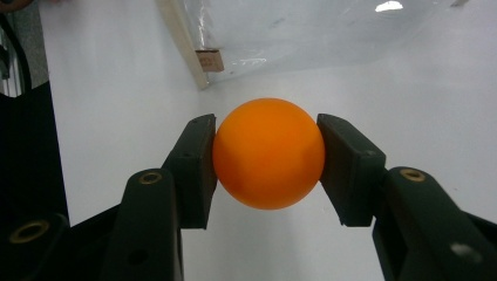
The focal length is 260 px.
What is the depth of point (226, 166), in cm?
9.2
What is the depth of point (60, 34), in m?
0.27
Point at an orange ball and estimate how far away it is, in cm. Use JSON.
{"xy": [267, 149], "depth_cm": 8.7}
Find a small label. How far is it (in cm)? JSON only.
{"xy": [209, 55], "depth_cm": 18.9}
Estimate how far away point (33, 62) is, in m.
1.13
